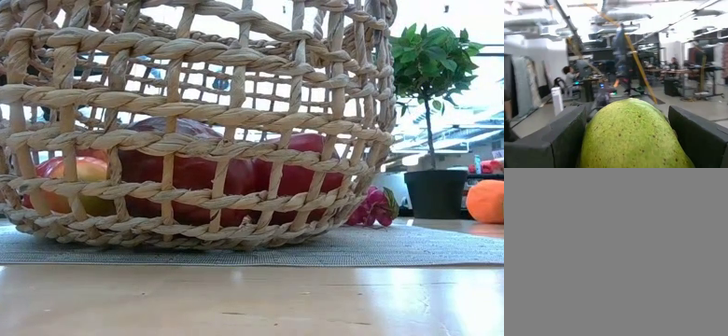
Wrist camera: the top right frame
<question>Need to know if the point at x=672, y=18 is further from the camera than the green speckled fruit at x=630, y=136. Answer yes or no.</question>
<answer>yes</answer>
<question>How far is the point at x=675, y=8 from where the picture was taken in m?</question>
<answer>4.40 m</answer>
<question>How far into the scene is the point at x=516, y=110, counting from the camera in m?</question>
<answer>3.75 m</answer>
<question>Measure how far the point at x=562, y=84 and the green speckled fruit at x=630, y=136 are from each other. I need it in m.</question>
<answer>4.34 m</answer>
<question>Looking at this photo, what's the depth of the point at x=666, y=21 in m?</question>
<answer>4.79 m</answer>
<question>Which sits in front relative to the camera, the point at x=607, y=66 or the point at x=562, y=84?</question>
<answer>the point at x=562, y=84</answer>
